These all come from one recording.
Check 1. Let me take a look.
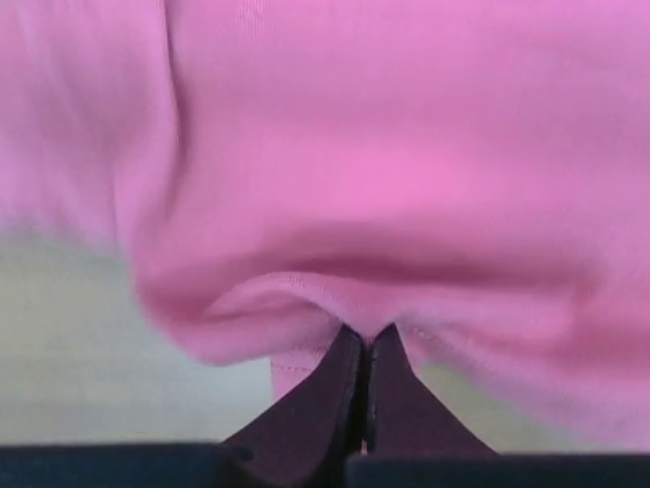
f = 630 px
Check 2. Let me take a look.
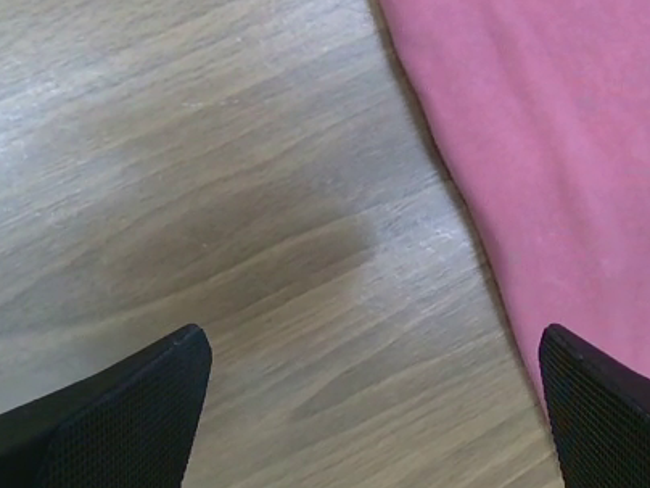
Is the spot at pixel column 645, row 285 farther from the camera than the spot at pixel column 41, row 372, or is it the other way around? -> That's the spot at pixel column 645, row 285.
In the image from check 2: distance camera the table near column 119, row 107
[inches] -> Roughly 7.2 inches from the viewpoint.
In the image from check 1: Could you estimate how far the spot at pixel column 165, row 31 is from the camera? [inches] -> Approximately 7.3 inches.
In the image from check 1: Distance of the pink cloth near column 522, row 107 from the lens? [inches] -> 6.9 inches, roughly.
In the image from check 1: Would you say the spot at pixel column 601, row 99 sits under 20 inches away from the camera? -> Yes.
